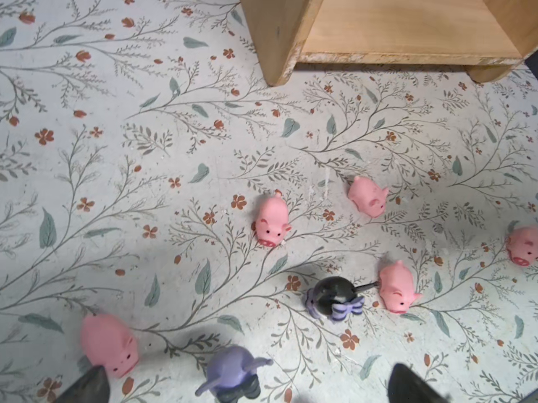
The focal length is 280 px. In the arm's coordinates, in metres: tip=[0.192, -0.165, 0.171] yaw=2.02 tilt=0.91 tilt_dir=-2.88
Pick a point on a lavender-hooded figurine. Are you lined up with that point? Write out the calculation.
Lavender-hooded figurine: at (233, 373)
Where the gripper would land, going straight down: (207, 368)
Error right in the image ~ 0.017 m
Error up in the image ~ -0.003 m
Image right, in the arm's axes = (cos(yaw), sin(yaw)) = (cos(2.02), sin(2.02)) = (-0.434, 0.901)
Image up, in the arm's axes = (-sin(yaw), cos(yaw)) = (-0.901, -0.434)
Move = error right * image right + error up * image up = 0.017 * (-0.434, 0.901) + (-0.003) * (-0.901, -0.434) = (-0.005, 0.017) m
Target = tip + move = (0.192, -0.165) + (-0.005, 0.017) = (0.187, -0.148) m
Distance to move = sqrt((-0.005)**2 + 0.017**2) = 0.018 m
Lined up (within 0.02 m)? 0.018 < 0.02, so yes
